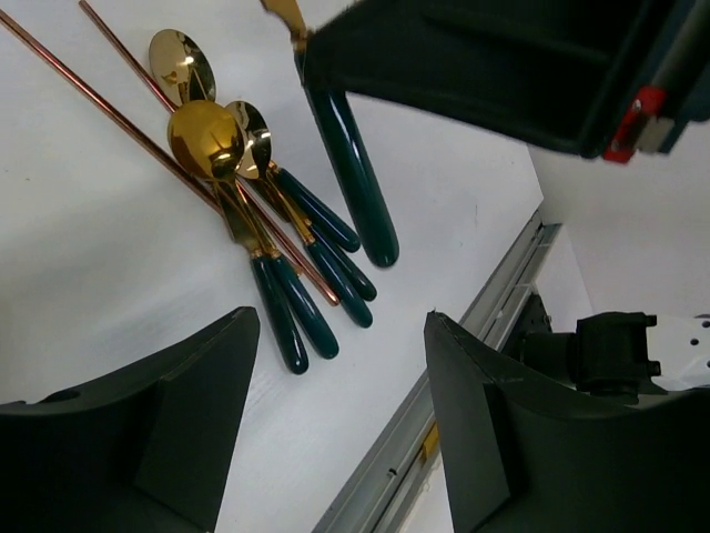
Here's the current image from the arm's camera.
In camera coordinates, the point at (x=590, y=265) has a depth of 72.1 cm.
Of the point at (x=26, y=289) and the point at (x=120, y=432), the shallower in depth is the point at (x=120, y=432).
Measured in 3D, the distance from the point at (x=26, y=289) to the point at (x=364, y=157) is 15.7 cm.
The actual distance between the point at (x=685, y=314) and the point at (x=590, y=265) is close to 15.7 cm.
